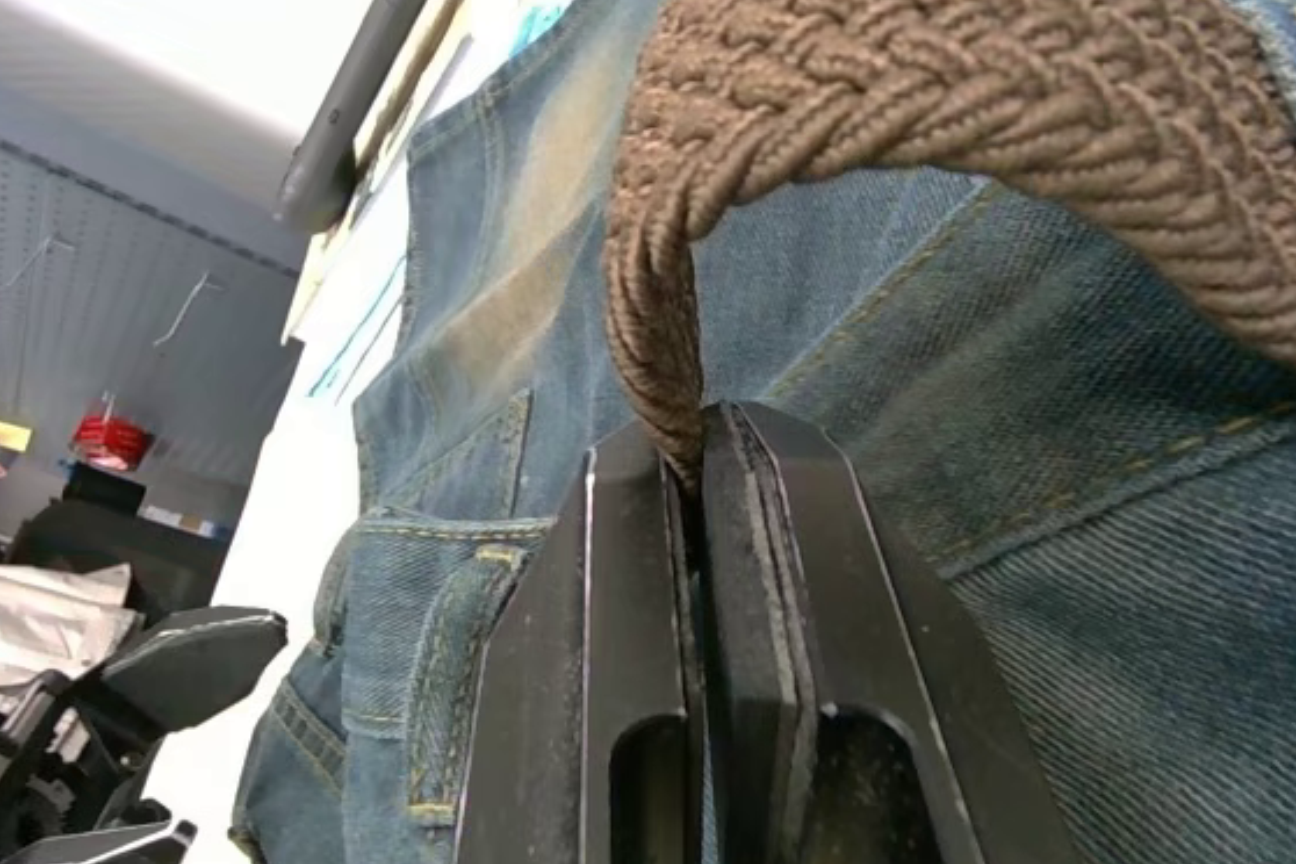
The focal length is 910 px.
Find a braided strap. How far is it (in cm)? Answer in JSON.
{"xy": [965, 19], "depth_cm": 6.1}
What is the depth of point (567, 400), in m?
0.23
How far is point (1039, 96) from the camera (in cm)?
6.0
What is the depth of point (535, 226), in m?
0.34
